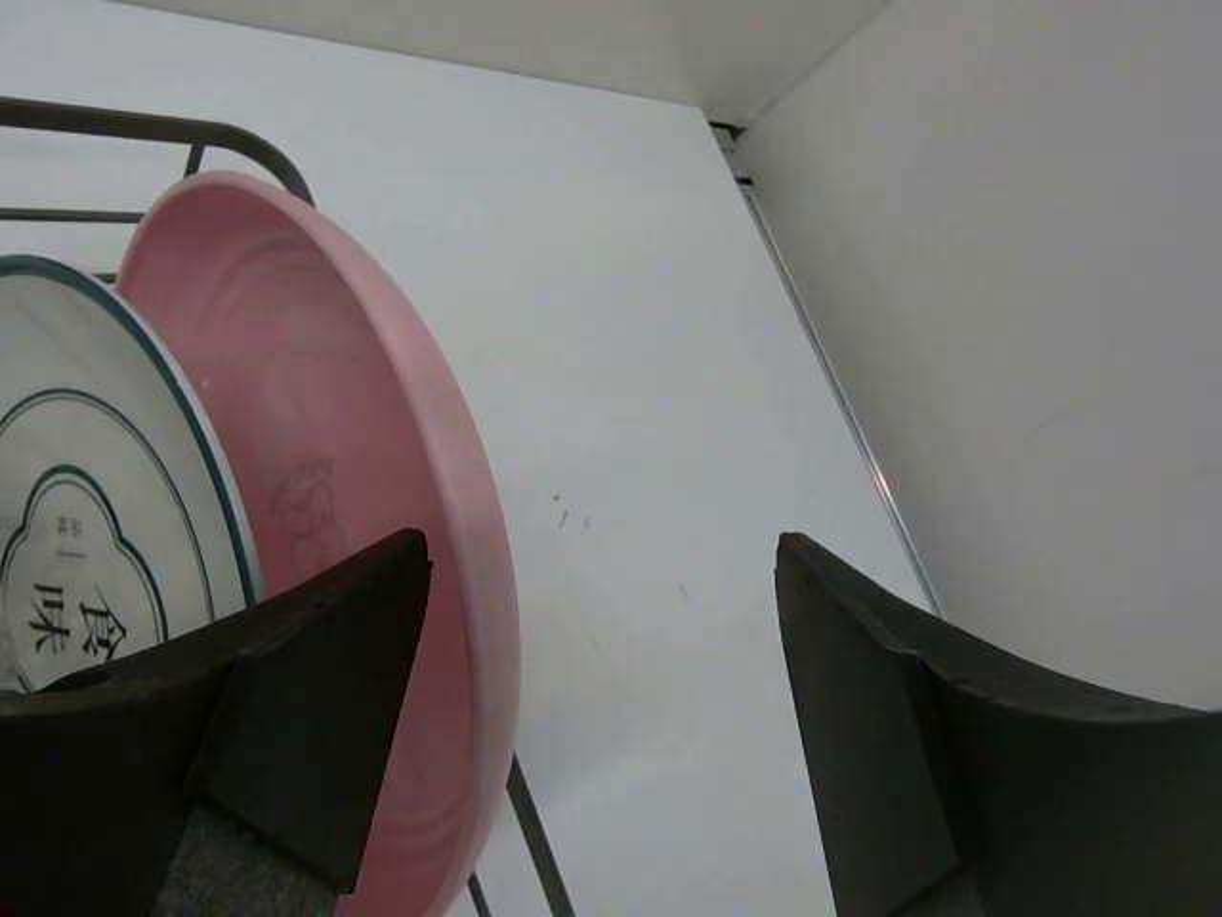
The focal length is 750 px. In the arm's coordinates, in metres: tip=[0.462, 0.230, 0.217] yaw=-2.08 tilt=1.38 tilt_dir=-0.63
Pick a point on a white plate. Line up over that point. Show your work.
White plate: at (125, 533)
Where the gripper would land: (338, 690)
Error right in the picture ≈ -0.081 m
Error up in the picture ≈ 0.008 m
Picture right, in the arm's axes = (cos(yaw), sin(yaw)) = (cos(-2.08), sin(-2.08)) = (-0.487, -0.873)
Picture up, in the arm's axes = (-sin(yaw), cos(yaw)) = (0.873, -0.487)
Move = error right · picture right + error up · picture up = -0.081 · (-0.487, -0.873) + 0.008 · (0.873, -0.487) = (0.046, 0.067) m
New position = tip + move = (0.462, 0.230) + (0.046, 0.067) = (0.508, 0.297) m
Distance to move = √(0.046² + 0.067²) = 0.081 m
Lined up to begin with (within 0.02 m)? 0.081 ≥ 0.02, so no
